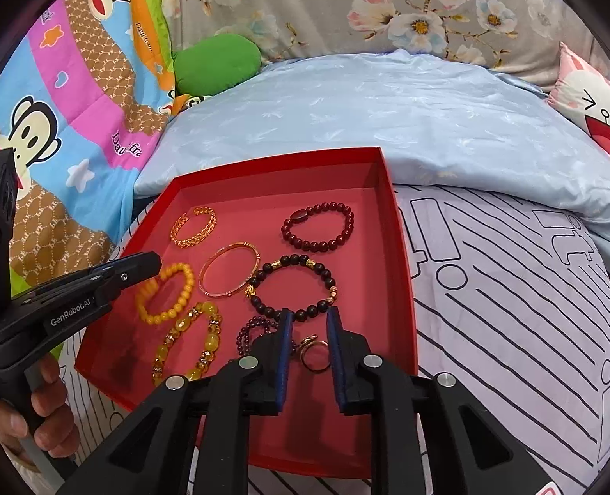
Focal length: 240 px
Which one is closer up, pixel [266, 142] or the gold openwork cuff at [198, 236]? The gold openwork cuff at [198, 236]
Which one is closer up, pixel [406, 201] or the red tray at [401, 248]? The red tray at [401, 248]
Which one is closer up, pixel [354, 421] or pixel [295, 140]? Pixel [354, 421]
Which one is closer up, the striped white sheet at [502, 306] or pixel [310, 437]? Pixel [310, 437]
Which one is closer up, pixel [399, 143] or pixel [399, 283]? Pixel [399, 283]
What's the as-the-crow-flies distance from the striped white sheet at [502, 306] to the red tray at [401, 248]? Don't use digits. Four inches
